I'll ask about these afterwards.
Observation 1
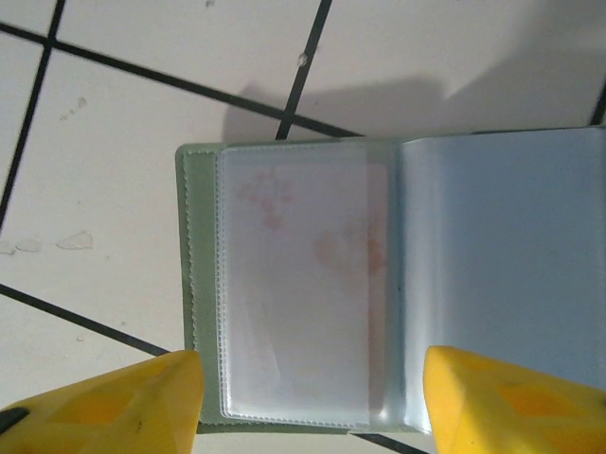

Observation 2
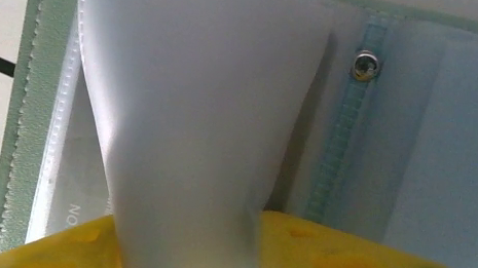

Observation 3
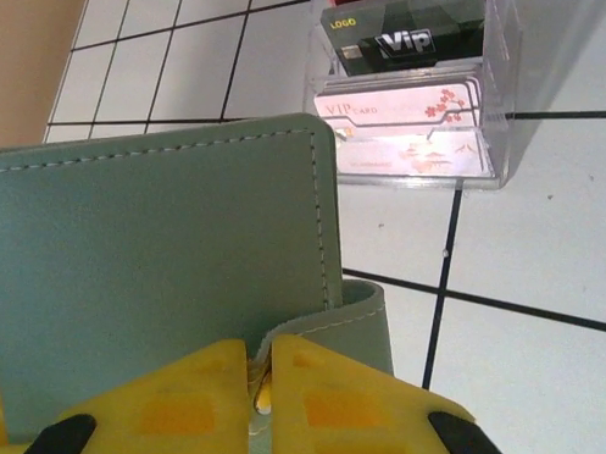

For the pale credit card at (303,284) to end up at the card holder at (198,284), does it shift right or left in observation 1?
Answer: left
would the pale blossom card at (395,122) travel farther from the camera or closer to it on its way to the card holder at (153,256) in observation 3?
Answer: closer
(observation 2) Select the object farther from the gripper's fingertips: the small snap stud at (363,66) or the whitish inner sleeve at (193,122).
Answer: small snap stud
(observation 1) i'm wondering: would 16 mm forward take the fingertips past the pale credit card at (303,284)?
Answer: No
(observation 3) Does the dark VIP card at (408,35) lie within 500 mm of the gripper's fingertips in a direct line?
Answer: Yes
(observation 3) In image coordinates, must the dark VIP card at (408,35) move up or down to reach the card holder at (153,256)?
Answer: down
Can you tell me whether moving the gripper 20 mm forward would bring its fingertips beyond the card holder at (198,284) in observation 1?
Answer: No
